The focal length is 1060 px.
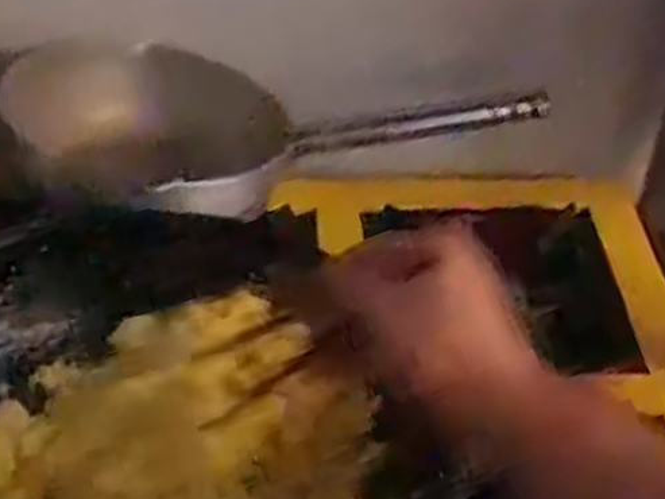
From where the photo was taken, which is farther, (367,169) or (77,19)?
(77,19)

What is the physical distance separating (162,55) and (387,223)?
21.3 centimetres

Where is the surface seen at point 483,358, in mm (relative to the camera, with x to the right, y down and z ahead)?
(117, 84, 818)

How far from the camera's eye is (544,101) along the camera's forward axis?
31.51 inches

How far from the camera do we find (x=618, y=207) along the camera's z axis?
824 mm

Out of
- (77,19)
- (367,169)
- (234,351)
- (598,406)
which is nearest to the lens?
(234,351)

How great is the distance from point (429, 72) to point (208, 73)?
0.195 m

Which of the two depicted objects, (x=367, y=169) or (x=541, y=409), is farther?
(x=367, y=169)

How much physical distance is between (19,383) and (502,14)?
0.469m

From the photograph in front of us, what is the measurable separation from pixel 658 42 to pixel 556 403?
0.938 ft

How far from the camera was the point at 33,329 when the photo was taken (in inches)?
24.77

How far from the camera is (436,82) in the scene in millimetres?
883

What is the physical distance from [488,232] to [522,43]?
0.153 m

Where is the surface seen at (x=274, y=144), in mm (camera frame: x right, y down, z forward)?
(-43, -78, 796)

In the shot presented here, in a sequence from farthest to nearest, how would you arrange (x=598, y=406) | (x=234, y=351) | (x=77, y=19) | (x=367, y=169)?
(x=77, y=19) > (x=367, y=169) > (x=598, y=406) > (x=234, y=351)

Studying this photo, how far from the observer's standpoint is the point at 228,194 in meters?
0.740

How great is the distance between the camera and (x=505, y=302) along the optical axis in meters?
0.825

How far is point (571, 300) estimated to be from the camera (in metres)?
0.826

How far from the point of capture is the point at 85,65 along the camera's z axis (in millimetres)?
818

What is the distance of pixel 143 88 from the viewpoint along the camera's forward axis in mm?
826

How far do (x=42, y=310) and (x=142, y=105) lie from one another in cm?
24.3

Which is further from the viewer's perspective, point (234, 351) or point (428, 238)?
point (428, 238)

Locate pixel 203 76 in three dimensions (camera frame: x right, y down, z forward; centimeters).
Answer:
(-9.7, -13.0, 79.9)
